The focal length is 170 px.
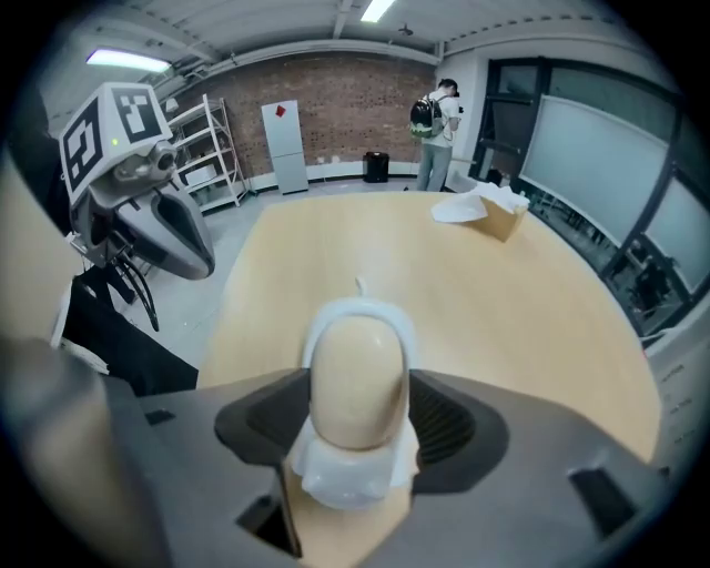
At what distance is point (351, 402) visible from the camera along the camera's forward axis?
0.094 m

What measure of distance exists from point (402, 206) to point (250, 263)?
376 mm

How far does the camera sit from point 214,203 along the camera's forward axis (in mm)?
2264

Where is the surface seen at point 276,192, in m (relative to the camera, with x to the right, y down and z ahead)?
(-1.481, -1.738, 2.685)

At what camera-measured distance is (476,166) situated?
219.4 cm

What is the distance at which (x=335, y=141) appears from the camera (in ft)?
8.195

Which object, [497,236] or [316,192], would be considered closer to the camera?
[497,236]

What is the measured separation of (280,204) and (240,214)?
8.099ft

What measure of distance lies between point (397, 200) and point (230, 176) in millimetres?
3468

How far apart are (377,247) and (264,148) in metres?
3.460

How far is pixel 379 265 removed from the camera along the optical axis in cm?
25.7

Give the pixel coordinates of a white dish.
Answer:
(345, 478)

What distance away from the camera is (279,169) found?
219.5 centimetres

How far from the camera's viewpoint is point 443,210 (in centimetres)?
36.4

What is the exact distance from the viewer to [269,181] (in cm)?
264.1

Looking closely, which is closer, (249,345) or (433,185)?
(249,345)

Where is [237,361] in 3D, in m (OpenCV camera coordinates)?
(-0.136, 0.086, 0.158)

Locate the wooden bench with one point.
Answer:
(523, 334)

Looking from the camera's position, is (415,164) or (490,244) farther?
(415,164)
